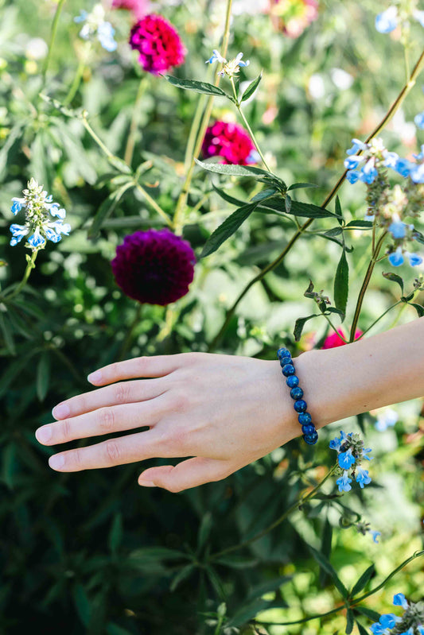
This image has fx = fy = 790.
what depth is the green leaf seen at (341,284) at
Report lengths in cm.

around 55.0 centimetres

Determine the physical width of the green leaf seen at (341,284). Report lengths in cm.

around 1.0 centimetres

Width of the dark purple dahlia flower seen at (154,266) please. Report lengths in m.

around 0.064 metres

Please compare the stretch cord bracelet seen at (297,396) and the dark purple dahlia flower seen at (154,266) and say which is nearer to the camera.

the stretch cord bracelet

